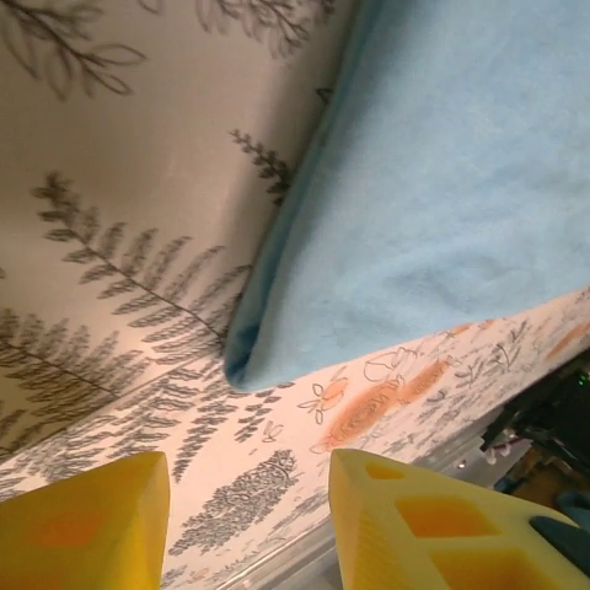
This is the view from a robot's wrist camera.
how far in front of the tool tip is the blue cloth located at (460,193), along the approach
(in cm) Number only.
3.6
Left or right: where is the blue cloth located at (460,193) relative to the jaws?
right
